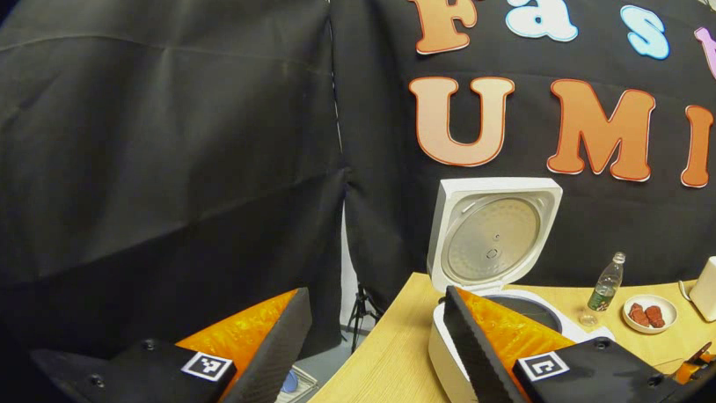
(1) i need the depth for the spot at pixel (214,347)
[A] 9 cm
[B] 18 cm
Solution: [A] 9 cm
(2) depth from camera for the spot at pixel (171,48)
[A] 60 cm
[B] 38 cm
[C] 24 cm
Solution: [B] 38 cm
(3) Can you tell me which is farther away, the spot at pixel (157,287) or the spot at pixel (391,2)?
[A] the spot at pixel (157,287)
[B] the spot at pixel (391,2)
Solution: [B] the spot at pixel (391,2)
(4) How far does the camera sit from the spot at pixel (195,115)?
[A] 46 cm
[B] 11 cm
[C] 23 cm
[D] 6 cm
Solution: [A] 46 cm
(5) distance from camera to the spot at pixel (575,296)?
[A] 10 cm
[B] 18 cm
[C] 32 cm
[D] 57 cm
Solution: [D] 57 cm
(6) How far away from the viewer does the spot at pixel (509,248) sit?
[A] 6 cm
[B] 40 cm
[C] 11 cm
[D] 21 cm
Solution: [B] 40 cm
